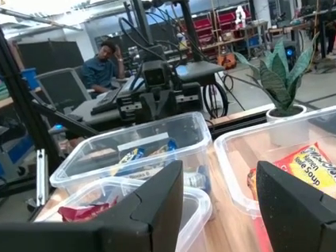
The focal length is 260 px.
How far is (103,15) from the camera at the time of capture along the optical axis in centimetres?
494.6

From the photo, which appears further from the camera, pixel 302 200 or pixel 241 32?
pixel 241 32

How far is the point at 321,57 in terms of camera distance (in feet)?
14.26

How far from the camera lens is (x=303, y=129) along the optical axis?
0.37 metres

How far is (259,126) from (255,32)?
5346 mm

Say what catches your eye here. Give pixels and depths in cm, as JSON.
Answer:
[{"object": "small potted plant", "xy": [283, 71], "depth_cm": 55.0}]

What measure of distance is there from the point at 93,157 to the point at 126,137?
7.8cm

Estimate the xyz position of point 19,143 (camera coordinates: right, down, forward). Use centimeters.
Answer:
(-155.0, 18.8, 284.5)

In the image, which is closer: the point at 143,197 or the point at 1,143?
the point at 143,197

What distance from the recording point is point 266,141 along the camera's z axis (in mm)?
375

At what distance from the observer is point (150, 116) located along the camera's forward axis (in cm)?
55.6

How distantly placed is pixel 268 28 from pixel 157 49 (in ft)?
16.72

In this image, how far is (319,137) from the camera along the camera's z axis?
372 mm

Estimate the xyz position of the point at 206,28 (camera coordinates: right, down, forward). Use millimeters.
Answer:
(781, -1954, 5069)

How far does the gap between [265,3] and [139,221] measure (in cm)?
581.0

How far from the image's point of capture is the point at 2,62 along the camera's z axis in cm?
67.0

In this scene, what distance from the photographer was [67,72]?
2615 millimetres

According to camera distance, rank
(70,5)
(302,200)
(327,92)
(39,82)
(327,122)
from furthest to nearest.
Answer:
1. (70,5)
2. (327,92)
3. (39,82)
4. (327,122)
5. (302,200)
